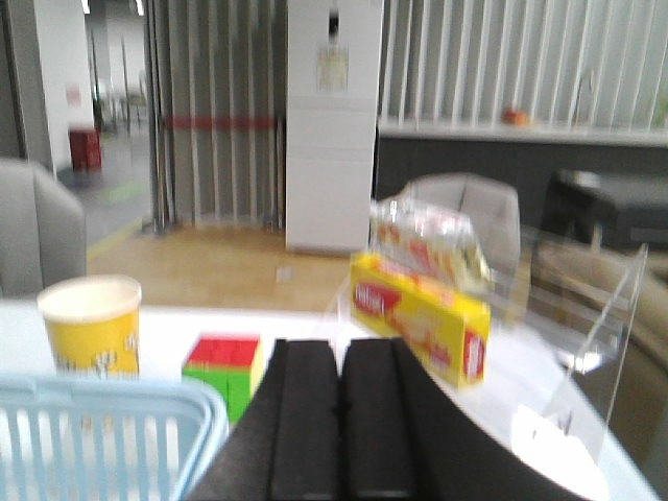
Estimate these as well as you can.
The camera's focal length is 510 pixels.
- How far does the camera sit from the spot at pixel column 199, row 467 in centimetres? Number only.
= 36.5
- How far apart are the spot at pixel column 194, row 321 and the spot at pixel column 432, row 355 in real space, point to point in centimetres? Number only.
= 55.3
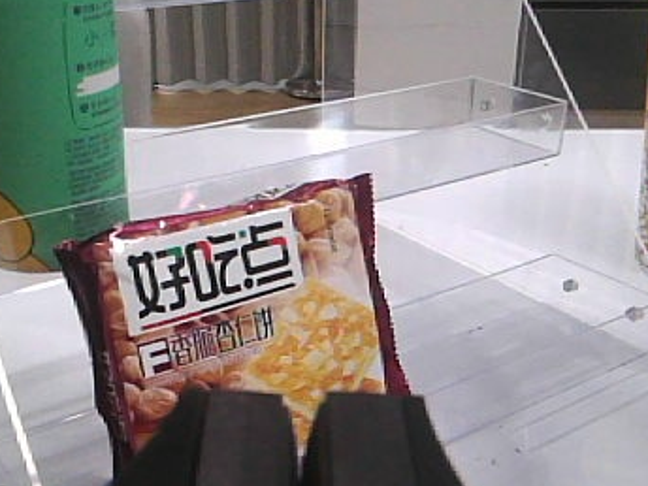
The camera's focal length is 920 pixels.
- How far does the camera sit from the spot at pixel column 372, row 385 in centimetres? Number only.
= 41.4
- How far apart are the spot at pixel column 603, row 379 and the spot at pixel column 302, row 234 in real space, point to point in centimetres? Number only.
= 20.9
